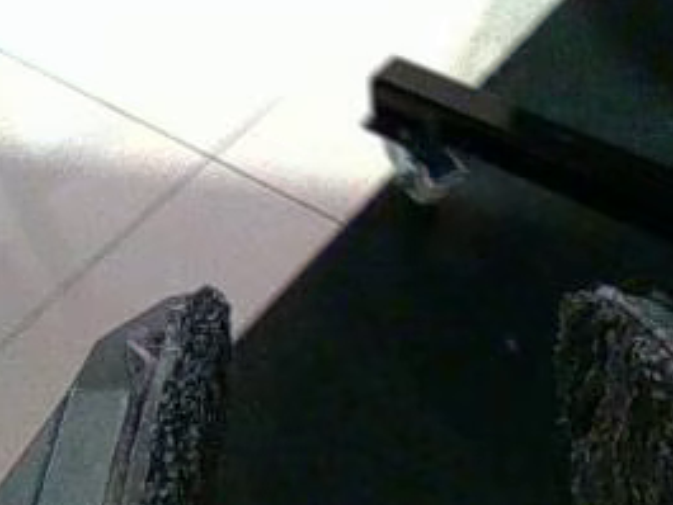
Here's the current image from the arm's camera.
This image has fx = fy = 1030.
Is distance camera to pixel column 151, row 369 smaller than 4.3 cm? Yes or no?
No.
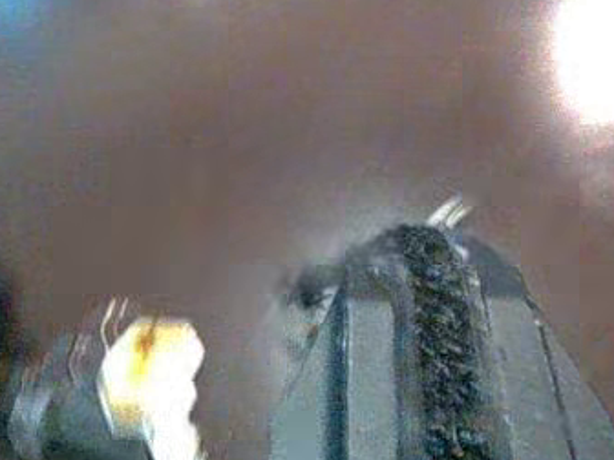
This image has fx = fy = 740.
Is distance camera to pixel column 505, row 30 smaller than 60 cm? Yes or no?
Yes.
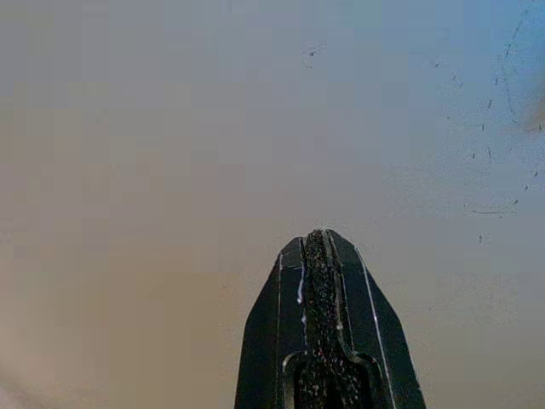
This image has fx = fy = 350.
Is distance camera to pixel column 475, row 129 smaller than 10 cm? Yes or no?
No.
